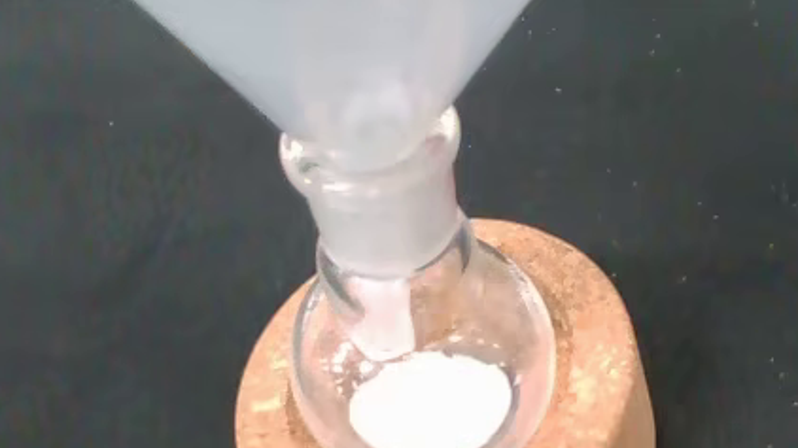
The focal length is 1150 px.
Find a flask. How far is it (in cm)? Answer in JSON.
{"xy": [415, 363], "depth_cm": 20.5}
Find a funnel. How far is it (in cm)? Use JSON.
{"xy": [324, 2], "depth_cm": 11.3}
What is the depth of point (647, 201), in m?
0.271
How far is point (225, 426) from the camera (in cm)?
26.3
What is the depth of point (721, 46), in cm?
29.5
